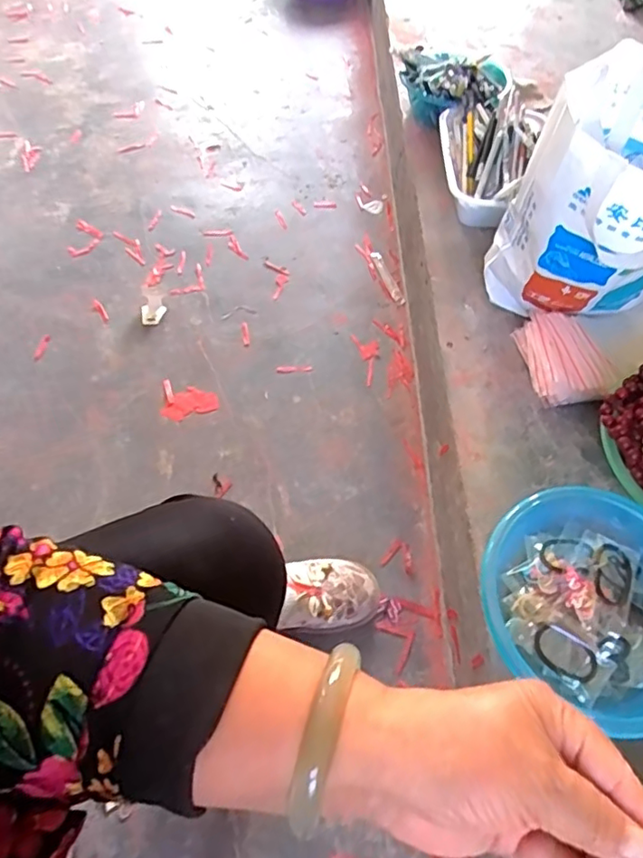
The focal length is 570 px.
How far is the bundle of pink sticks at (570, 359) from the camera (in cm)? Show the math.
Opposite edges: (533, 313), (599, 400)
Real size ≈ 14.7 cm
Size in pixels = √((599 − 533)² + (400 − 313)²) = 109 px
Distance = focal length × real size ÷ size in pixels = 570 × 14.7 ÷ 109 = 76.9 cm
